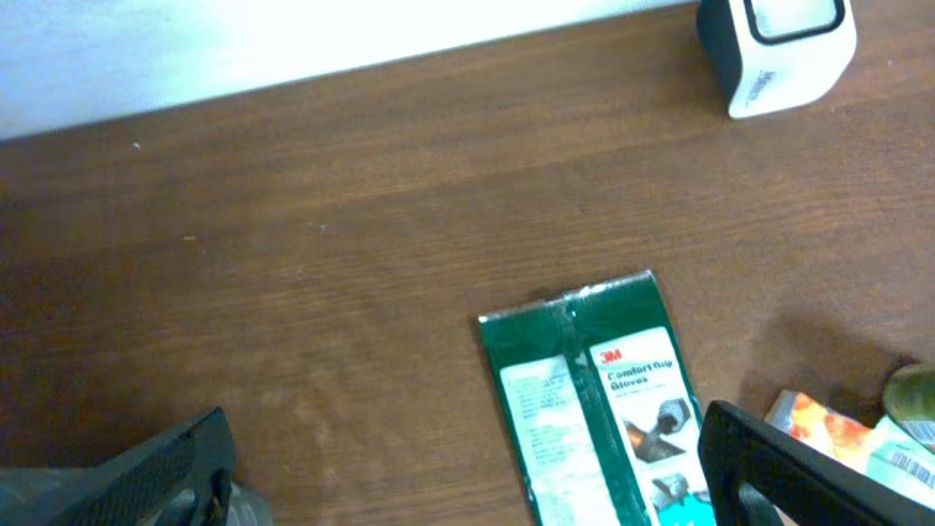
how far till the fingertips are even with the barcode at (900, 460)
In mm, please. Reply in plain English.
Moving straight along its axis, the tool tip reaches the level of the barcode at (900, 460) after 147 millimeters.
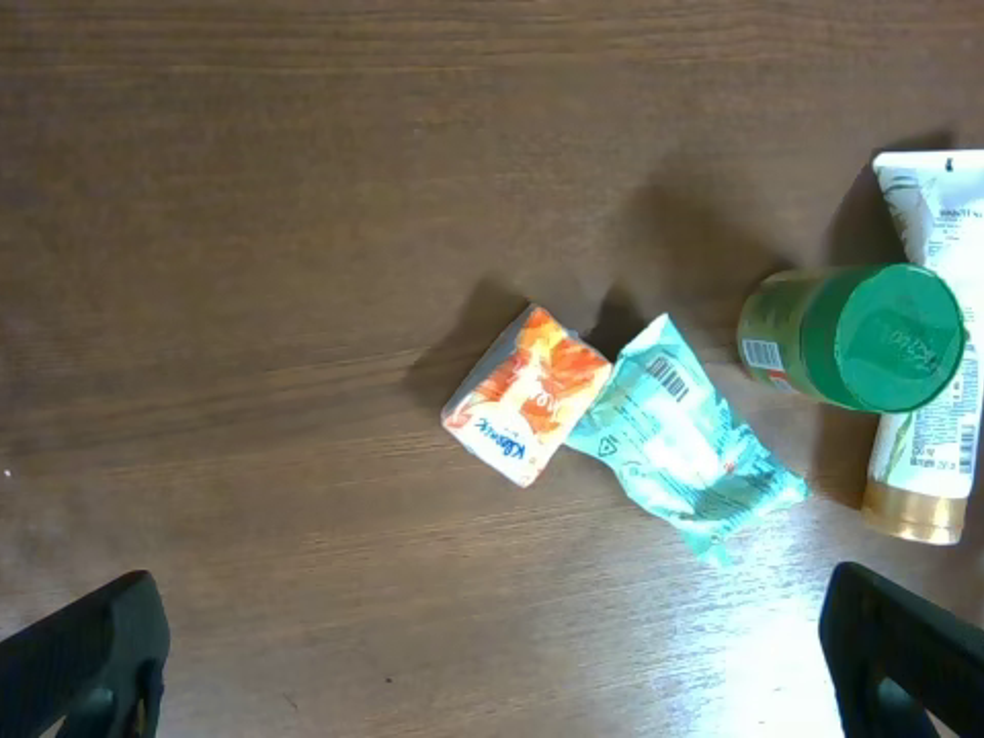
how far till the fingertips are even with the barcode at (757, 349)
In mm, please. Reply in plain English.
Moving straight along its axis, the tool tip reaches the level of the barcode at (757, 349) after 241 millimeters.
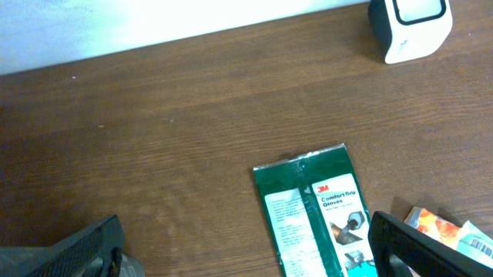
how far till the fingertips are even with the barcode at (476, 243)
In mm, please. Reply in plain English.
Moving straight along its axis, the tool tip reaches the level of the barcode at (476, 243) after 146 millimeters.
